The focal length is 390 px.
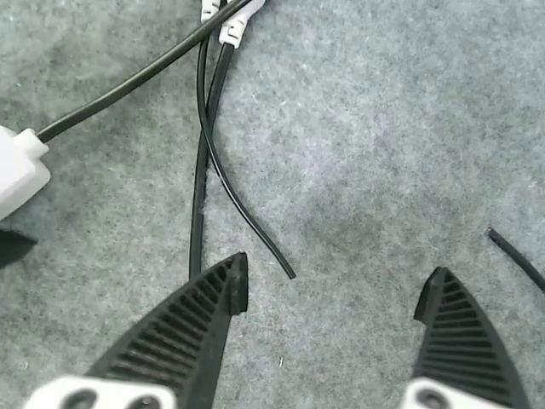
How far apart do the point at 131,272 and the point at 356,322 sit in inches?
4.33

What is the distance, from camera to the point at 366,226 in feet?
0.624

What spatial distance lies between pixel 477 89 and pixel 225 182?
13.7 cm

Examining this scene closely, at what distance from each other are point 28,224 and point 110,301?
0.051 m

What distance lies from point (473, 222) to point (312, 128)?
0.307 ft

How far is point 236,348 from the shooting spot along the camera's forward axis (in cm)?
18.3

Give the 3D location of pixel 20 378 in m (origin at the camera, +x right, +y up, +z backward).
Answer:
(-0.112, -0.081, -0.175)

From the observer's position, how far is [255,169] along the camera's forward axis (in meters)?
0.187

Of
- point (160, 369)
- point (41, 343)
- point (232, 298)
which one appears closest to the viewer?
point (160, 369)

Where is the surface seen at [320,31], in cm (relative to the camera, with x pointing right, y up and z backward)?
(2.6, 8.4, -19.3)

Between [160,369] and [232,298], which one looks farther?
[232,298]

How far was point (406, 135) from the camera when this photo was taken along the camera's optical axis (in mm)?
194

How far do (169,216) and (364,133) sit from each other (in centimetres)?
10.3

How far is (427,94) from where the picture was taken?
0.644 ft

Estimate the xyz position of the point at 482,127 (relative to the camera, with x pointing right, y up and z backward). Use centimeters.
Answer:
(10.9, 3.7, -19.8)

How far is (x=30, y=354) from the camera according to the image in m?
0.176

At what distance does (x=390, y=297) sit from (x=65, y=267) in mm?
154

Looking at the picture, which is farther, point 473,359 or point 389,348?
point 389,348

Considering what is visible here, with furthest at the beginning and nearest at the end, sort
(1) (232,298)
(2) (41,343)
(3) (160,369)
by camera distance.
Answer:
(2) (41,343) > (1) (232,298) > (3) (160,369)

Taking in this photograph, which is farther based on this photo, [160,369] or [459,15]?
[459,15]

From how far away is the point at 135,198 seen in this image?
0.182 meters

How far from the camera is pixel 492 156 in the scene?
0.647 feet

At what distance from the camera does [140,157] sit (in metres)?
0.183
